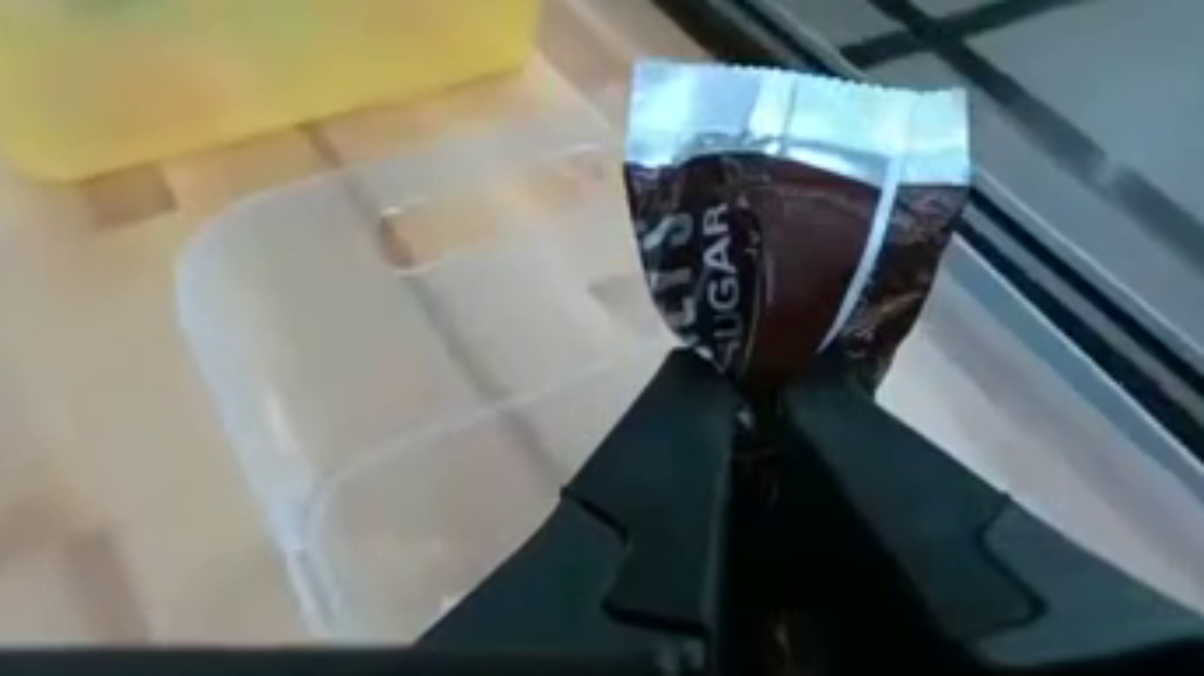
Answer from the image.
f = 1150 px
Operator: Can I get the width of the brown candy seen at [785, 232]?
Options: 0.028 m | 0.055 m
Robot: 0.028 m
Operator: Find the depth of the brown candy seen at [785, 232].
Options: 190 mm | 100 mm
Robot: 100 mm
